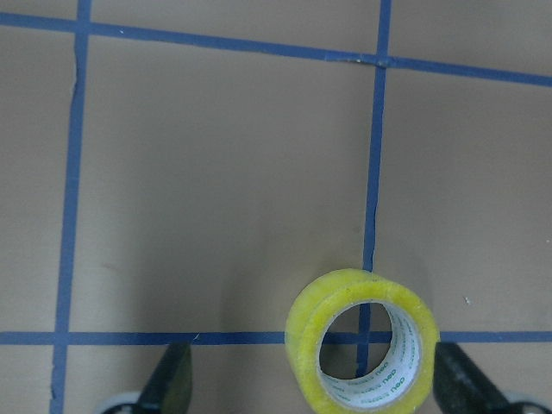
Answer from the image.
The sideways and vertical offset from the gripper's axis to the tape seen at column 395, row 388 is 0.077 m to the right and 0.098 m down.
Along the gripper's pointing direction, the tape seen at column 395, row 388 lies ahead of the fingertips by 0.139 m.
